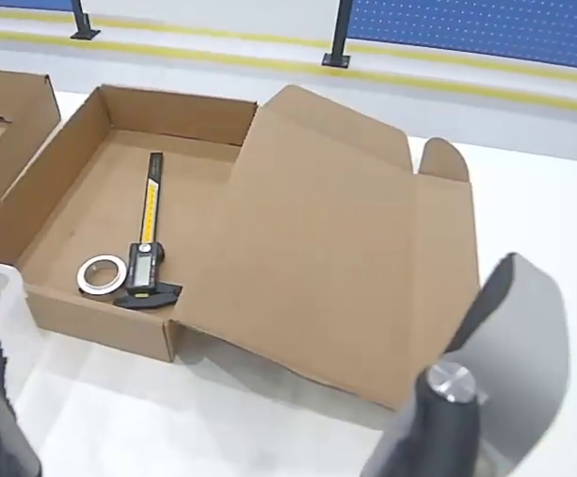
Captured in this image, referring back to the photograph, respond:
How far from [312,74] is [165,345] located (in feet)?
7.156

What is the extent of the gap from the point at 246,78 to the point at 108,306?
83.86 inches

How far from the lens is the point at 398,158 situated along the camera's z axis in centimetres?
57.4

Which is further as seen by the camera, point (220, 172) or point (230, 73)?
point (230, 73)

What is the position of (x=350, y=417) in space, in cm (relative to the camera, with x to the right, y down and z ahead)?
(5.0, 14.3, 36.9)

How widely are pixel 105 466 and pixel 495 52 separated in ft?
8.258

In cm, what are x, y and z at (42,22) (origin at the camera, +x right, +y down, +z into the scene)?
(-147.7, -133.0, 256.6)

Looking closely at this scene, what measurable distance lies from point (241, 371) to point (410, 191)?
292mm

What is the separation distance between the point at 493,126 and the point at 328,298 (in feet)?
6.417

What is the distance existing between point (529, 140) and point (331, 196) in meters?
1.848

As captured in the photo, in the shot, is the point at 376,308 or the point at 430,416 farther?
the point at 376,308

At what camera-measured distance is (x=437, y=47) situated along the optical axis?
2350 mm

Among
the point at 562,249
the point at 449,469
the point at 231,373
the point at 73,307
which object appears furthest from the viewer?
the point at 562,249

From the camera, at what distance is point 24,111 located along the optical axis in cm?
51.8

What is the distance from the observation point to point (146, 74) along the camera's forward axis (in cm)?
227.6

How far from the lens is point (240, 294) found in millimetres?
369

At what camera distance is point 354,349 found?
1.255ft

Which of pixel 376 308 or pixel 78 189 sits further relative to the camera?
pixel 78 189

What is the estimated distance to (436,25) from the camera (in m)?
2.283

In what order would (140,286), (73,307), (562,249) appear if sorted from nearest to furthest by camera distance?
1. (73,307)
2. (140,286)
3. (562,249)

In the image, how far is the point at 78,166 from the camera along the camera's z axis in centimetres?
53.3

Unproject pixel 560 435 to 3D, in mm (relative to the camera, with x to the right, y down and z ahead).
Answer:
(213, 154, 377)

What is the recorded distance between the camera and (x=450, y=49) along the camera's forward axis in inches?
92.42
